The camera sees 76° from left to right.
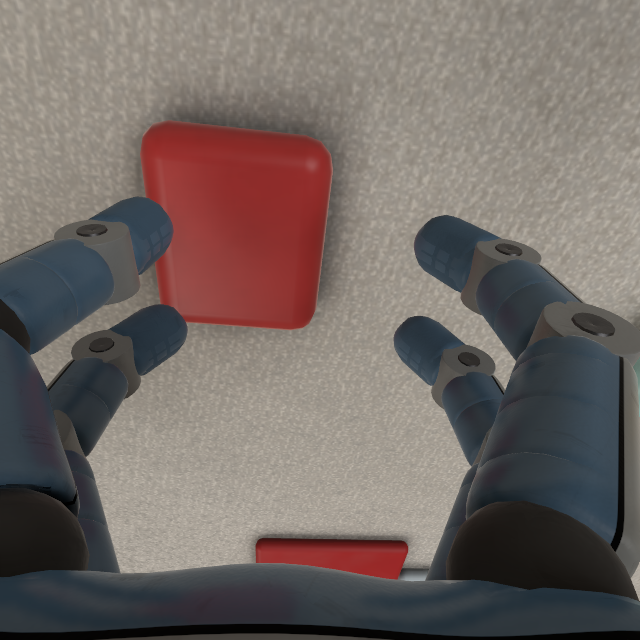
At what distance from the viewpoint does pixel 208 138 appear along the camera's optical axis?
0.150 metres

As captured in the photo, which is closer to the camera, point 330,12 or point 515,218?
point 330,12

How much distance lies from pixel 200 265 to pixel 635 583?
0.523 metres

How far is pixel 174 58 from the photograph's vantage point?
5.99 inches

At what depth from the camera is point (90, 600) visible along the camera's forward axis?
0.110 ft

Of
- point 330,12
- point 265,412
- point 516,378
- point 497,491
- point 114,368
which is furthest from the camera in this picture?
point 265,412

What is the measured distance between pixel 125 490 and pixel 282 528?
0.127 meters

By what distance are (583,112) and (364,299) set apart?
4.75 inches

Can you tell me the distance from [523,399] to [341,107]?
14.0 cm

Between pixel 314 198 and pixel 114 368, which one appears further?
pixel 314 198

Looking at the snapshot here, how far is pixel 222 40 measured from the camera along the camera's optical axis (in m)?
0.149

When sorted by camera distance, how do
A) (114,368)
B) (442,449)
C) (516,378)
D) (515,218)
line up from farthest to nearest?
(442,449), (515,218), (114,368), (516,378)

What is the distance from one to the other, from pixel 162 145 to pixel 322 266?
8.7cm

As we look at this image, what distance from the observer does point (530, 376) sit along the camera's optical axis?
0.221ft

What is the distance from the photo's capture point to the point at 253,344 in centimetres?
22.9

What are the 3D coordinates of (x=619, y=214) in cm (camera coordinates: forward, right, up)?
(19.0, 13.9, 4.9)

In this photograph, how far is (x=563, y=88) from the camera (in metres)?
0.160

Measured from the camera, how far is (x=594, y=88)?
0.160 m

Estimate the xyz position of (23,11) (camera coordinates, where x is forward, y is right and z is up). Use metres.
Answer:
(0.143, -0.104, 0.108)

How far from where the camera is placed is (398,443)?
281mm

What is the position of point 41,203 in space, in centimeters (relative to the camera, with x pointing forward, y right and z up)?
(18.2, -12.4, 5.2)

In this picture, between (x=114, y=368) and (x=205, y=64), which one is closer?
(x=114, y=368)

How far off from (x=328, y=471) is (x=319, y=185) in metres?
0.213
